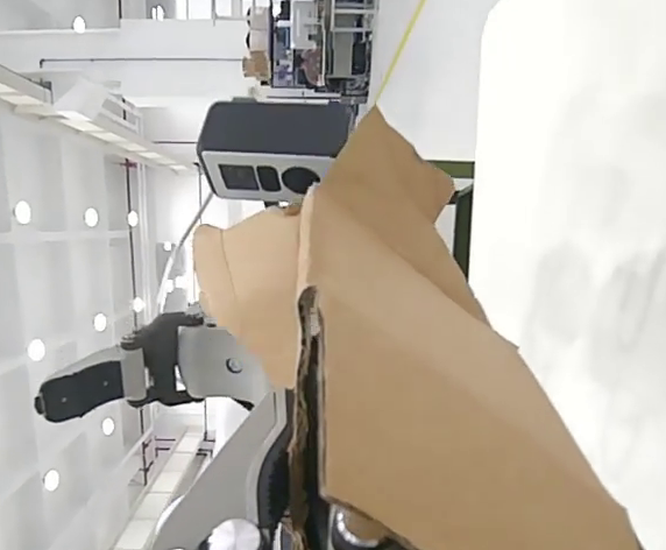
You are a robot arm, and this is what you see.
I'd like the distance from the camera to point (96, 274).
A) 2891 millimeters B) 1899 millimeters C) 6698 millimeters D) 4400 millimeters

C

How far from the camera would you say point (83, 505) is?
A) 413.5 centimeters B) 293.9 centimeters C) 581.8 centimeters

C

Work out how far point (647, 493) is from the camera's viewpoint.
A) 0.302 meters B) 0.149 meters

A

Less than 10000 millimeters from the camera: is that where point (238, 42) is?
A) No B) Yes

B

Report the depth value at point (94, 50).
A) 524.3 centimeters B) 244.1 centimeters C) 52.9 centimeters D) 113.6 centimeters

A

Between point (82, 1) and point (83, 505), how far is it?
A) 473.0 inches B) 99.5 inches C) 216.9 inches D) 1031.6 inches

C

